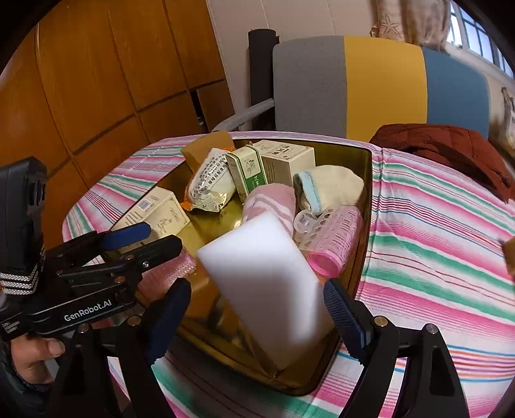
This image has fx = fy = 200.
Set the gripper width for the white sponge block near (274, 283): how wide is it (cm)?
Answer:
Probably around 5.6 centimeters.
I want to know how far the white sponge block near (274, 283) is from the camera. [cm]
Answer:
About 11.9 centimeters from the camera.
